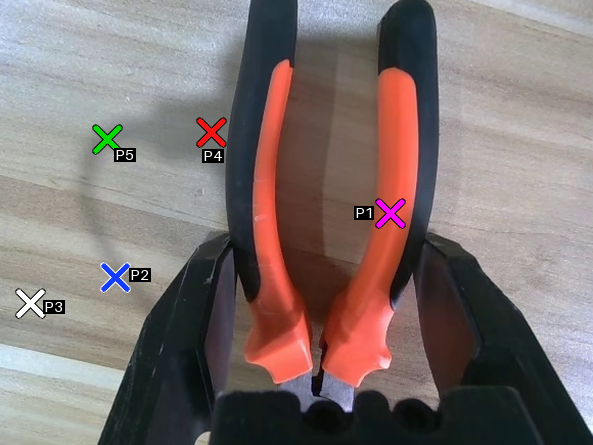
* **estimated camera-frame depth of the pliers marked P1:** 10.3 cm
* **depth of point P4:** 11.5 cm
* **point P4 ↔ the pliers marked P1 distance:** 5.4 cm
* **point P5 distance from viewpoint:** 11.6 cm
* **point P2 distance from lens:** 12.7 cm
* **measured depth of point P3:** 12.9 cm
